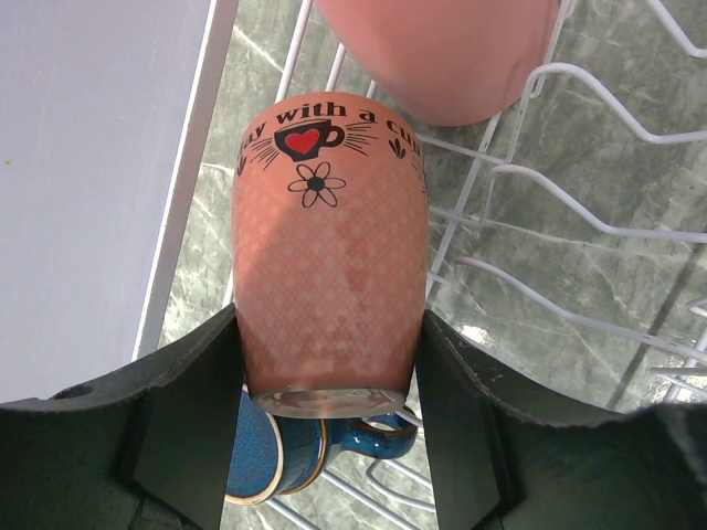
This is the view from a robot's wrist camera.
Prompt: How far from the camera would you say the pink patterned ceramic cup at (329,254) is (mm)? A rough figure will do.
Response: roughly 112 mm

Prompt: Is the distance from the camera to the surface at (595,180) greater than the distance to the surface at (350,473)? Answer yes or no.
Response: no

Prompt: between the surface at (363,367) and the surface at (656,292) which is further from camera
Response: the surface at (656,292)

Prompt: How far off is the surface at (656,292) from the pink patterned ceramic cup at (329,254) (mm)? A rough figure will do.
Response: roughly 166 mm

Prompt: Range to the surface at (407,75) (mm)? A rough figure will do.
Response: roughly 150 mm

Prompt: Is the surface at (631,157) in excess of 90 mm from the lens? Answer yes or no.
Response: yes

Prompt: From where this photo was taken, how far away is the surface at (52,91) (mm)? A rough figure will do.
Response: roughly 213 mm

